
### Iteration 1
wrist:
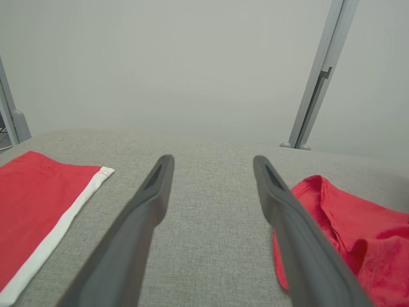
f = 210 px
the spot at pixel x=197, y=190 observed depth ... 0.270 m
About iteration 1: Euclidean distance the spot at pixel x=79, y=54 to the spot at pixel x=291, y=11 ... 0.611 m

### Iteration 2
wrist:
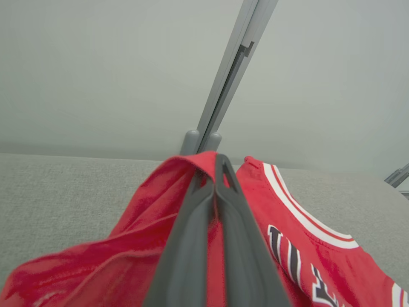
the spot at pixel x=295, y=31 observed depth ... 0.430 m
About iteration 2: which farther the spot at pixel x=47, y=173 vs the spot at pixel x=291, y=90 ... the spot at pixel x=291, y=90
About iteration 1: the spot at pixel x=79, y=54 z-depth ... 0.631 m
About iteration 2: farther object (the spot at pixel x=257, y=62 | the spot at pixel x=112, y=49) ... the spot at pixel x=257, y=62
